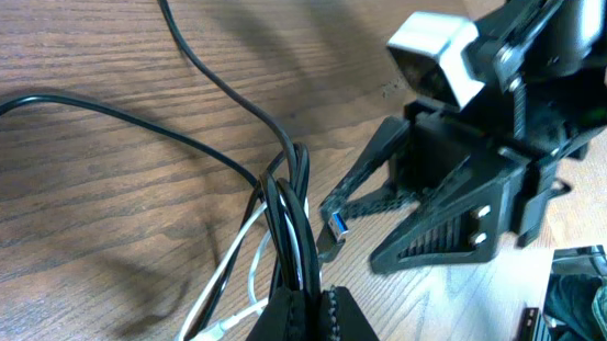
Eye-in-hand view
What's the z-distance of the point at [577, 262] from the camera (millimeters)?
Around 2493 millimeters.
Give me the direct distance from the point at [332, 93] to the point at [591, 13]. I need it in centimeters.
Around 21.6 centimeters.
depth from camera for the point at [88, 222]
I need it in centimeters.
Around 18.4 centimeters.
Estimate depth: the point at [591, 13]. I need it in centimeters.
Around 19.3 centimeters.
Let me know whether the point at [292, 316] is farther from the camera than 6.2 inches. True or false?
False.
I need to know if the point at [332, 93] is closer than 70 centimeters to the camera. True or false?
True.
